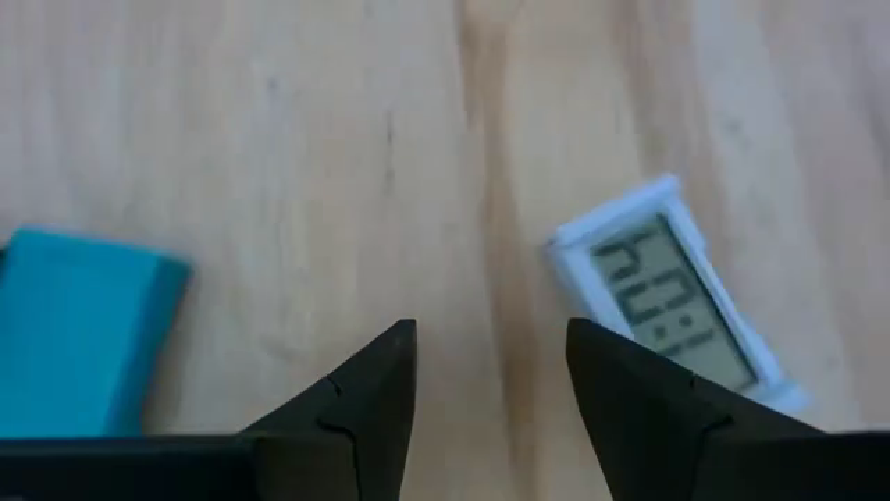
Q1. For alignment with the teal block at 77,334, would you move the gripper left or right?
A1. Looks like left.

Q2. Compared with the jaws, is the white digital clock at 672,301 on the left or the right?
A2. From what I can see, right.

